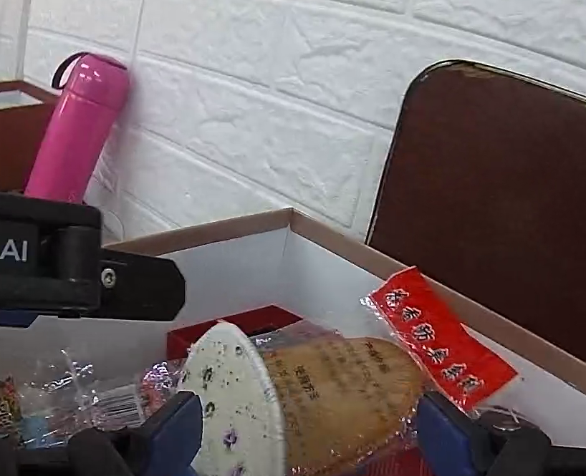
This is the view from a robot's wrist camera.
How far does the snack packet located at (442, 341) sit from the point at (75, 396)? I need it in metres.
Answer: 0.19 metres.
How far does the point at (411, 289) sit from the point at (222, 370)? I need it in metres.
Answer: 0.13 metres.
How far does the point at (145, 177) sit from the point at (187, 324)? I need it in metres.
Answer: 0.23 metres.
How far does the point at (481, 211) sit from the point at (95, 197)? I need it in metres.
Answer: 0.46 metres.
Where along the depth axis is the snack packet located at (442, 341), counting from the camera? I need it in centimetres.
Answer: 27 centimetres.
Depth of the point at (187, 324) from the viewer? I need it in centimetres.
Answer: 35 centimetres.
